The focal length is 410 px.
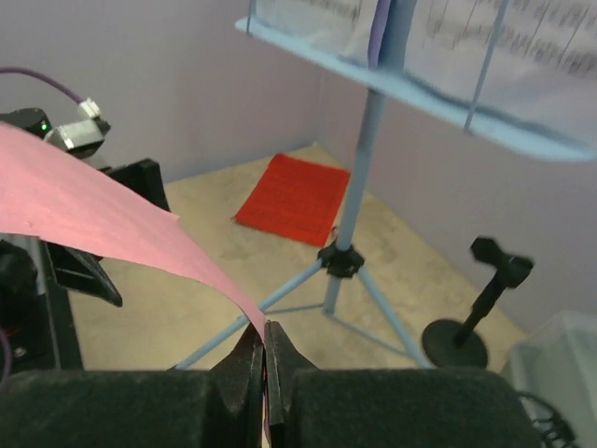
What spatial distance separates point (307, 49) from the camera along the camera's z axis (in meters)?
0.372

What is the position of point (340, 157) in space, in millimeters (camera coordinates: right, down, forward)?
(111, -177, 1094)

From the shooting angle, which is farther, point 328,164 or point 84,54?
point 328,164

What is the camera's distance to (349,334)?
707mm

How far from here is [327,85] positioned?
105.2 centimetres

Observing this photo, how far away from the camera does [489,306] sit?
60.5 cm

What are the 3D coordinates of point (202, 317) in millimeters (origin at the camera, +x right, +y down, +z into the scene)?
(-170, 166, 704)

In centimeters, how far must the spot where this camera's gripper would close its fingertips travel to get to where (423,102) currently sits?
20.2

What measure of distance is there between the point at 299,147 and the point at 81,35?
0.609 meters

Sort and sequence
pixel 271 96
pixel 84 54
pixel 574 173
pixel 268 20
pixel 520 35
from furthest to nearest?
pixel 271 96 → pixel 84 54 → pixel 574 173 → pixel 268 20 → pixel 520 35

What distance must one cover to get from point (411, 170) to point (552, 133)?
0.664 meters

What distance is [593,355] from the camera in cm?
47.6

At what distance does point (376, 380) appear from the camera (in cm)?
3.5

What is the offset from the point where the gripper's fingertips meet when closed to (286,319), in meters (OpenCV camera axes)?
(-0.010, 0.132, 0.573)

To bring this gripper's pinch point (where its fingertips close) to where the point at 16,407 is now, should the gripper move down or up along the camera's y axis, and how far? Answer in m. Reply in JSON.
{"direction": "up", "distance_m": 0.023}

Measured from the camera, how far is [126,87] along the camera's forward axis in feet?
2.643

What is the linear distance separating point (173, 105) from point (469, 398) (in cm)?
94.0

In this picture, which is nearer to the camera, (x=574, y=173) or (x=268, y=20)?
(x=268, y=20)

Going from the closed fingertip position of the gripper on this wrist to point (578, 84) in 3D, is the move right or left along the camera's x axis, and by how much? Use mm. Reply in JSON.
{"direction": "right", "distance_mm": 153}

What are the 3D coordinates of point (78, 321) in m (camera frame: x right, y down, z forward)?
(-0.383, 0.170, 0.675)

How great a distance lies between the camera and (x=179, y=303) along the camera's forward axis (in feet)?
2.368

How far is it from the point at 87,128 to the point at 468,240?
691 mm

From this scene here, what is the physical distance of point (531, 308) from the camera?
72.6 centimetres

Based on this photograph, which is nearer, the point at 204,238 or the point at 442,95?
the point at 442,95

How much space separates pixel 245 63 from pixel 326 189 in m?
0.347

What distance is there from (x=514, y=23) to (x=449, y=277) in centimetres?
66.0

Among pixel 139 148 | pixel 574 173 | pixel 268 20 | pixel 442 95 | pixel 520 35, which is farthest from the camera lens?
pixel 139 148
